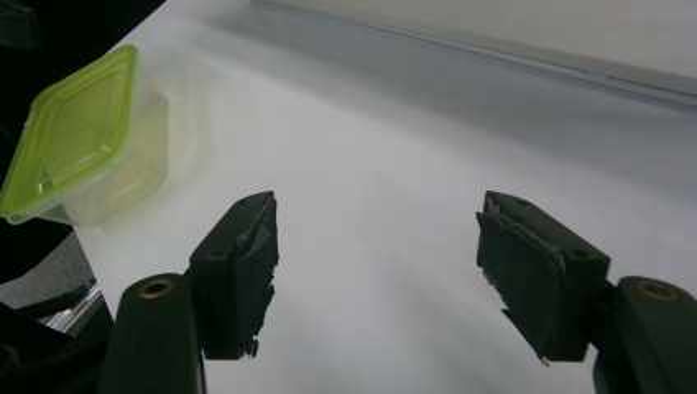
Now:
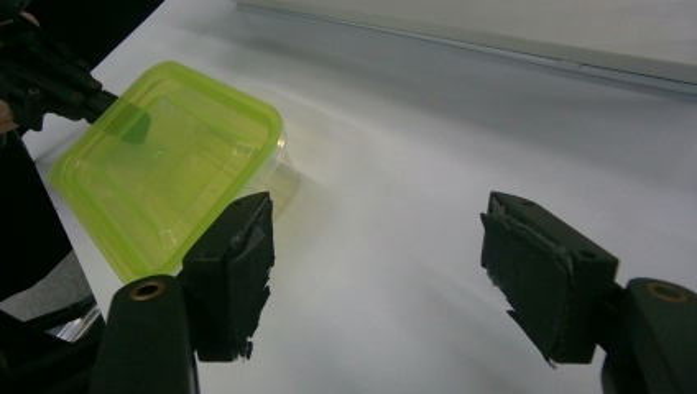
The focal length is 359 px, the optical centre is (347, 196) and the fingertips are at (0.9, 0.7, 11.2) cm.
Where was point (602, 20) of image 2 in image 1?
[632, 34]
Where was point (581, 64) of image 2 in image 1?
[608, 77]
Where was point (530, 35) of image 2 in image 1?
[557, 45]
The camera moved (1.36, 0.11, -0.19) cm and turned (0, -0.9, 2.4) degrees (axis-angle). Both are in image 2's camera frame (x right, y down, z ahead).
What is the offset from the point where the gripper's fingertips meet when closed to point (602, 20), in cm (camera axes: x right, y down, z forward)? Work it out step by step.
In image 1: (632, 34)
Lens distortion: small
Corrected for the turn = (632, 34) rotated by (0, 0.9, -2.4) degrees = (634, 20)
Parallax in x = 634 - 602 = 32 px
Pixels from centre = 634 - 347 = 287 px
Depth = (focal length * move right - pixels from centre * move ahead) / parallax = (359 * 1.36 - 287 * (-0.19)) / 32 = (488.24 - (-54.53)) / 32 = 542.77 / 32 = 17.0 cm
Right of the camera ~ 12.2 cm
Down from the camera ~ -8.4 cm
From the fingertips = (right, down, depth) - fingertips = (12.2, -8.4, 17.0) - (0.9, 0.7, 11.2) = (11.3, -9.1, 5.8) cm
Between the fingers? no
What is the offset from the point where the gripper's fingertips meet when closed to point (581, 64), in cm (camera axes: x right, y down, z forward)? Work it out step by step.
In image 1: (608, 77)
Lens distortion: small
Corrected for the turn = (608, 77) rotated by (0, 0.9, -2.4) degrees = (611, 65)
Parallax in x = 611 - 581 = 30 px
Pixels from centre = 611 - 347 = 264 px
Depth = (focal length * move right - pixels from centre * move ahead) / parallax = (359 * 1.36 - 264 * (-0.19)) / 30 = (488.24 - (-50.16)) / 30 = 538.4 / 30 = 17.9 cm
Right of the camera ~ 11.8 cm
Down from the camera ~ -6.7 cm
From the fingertips = (right, down, depth) - fingertips = (11.8, -6.7, 17.9) - (0.9, 0.7, 11.2) = (10.9, -7.4, 6.7) cm
Between the fingers? no
